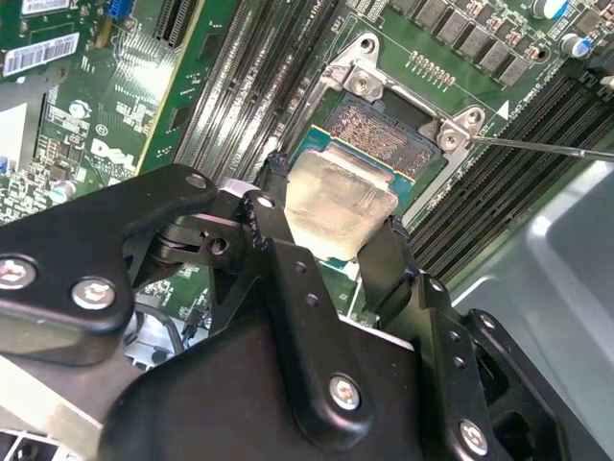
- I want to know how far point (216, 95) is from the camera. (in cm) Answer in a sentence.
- Looking through the camera, point (216, 95) is about 15.7cm away.
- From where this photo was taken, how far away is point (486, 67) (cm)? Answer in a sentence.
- The estimated depth of point (486, 67) from the camera is 14.6cm.
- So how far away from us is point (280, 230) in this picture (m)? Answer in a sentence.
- From where the picture was taken, point (280, 230) is about 0.102m away.
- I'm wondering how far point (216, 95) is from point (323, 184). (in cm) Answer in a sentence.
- Point (323, 184) and point (216, 95) sit about 6.1cm from each other.
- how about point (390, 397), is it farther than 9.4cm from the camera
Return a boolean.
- False
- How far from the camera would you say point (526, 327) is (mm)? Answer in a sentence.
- Point (526, 327) is at a depth of 172mm.
